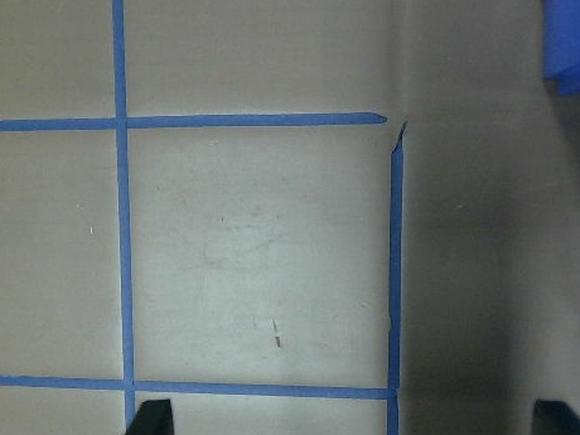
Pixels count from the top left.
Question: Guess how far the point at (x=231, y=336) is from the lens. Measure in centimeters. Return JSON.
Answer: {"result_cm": 52.2}

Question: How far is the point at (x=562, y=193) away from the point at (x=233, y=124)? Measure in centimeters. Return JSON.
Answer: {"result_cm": 28.1}

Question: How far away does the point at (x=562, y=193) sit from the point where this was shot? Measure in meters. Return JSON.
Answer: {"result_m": 0.477}

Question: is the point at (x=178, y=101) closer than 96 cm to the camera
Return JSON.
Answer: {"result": true}

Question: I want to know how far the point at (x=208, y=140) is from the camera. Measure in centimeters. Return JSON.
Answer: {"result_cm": 51.1}

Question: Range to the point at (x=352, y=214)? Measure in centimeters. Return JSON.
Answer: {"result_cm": 50.0}

